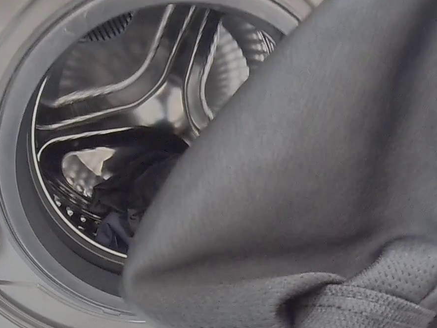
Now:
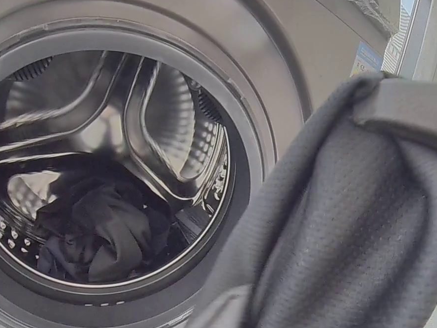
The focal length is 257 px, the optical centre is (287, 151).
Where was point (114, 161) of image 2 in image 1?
[173, 135]
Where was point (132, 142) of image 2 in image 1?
[191, 116]
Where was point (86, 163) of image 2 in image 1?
[145, 138]
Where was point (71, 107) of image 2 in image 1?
[128, 82]
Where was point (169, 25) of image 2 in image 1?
out of view
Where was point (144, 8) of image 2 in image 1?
out of view
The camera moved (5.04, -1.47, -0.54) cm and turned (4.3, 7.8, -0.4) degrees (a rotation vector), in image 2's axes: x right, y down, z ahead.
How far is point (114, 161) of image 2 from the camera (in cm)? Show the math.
Same point in image 1: (173, 135)
Lens distortion: too large to triangulate
Estimated depth ≈ 42.0 cm
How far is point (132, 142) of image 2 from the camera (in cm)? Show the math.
Same point in image 1: (191, 116)
Lens distortion: too large to triangulate
Estimated depth ≈ 42.5 cm
